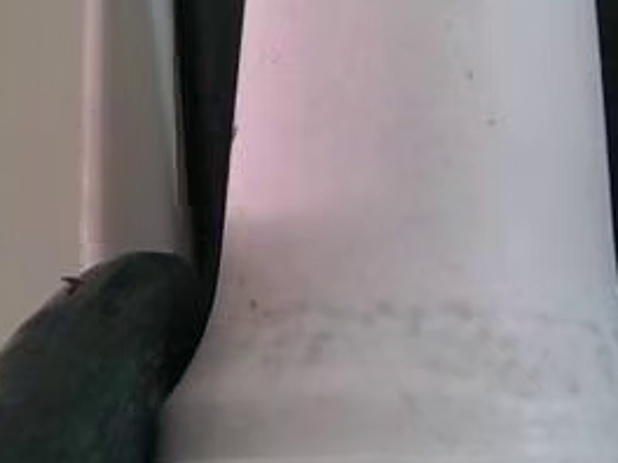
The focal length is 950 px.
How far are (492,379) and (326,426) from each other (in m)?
0.012

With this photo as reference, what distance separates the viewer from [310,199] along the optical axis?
0.254ft

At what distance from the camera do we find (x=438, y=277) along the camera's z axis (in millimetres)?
72

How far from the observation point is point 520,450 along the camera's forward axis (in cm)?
6.4

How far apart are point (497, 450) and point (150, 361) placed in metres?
0.029

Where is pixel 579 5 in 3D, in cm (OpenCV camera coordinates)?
(2.6, -2.1, 8.9)

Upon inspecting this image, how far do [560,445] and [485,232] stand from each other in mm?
17

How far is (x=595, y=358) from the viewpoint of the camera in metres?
0.070

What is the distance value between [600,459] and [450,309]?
0.048ft

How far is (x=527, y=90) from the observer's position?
80 millimetres

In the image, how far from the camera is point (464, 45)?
0.264ft

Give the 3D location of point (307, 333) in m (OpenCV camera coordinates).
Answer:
(0.000, 0.008, 0.072)

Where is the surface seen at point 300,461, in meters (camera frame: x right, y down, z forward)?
(-0.001, 0.016, 0.066)

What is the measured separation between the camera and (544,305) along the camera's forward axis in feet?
0.234

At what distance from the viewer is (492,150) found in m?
0.077

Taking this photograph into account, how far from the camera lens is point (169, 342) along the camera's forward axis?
0.080m

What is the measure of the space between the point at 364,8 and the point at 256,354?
0.032m
